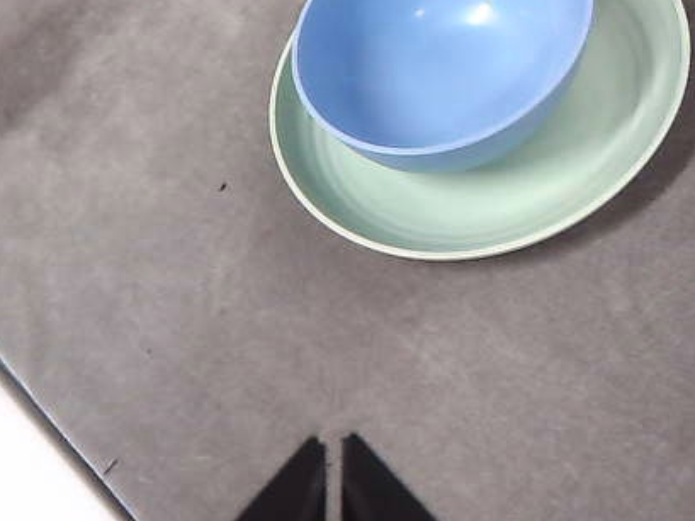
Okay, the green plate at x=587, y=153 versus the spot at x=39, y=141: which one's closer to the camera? green plate at x=587, y=153
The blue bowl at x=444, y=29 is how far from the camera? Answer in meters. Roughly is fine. 0.40
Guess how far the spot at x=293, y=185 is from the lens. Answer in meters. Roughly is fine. 0.38
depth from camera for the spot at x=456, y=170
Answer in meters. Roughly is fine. 0.35
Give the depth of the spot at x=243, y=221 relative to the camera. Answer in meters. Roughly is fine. 0.41
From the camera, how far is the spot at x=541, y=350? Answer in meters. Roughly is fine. 0.33
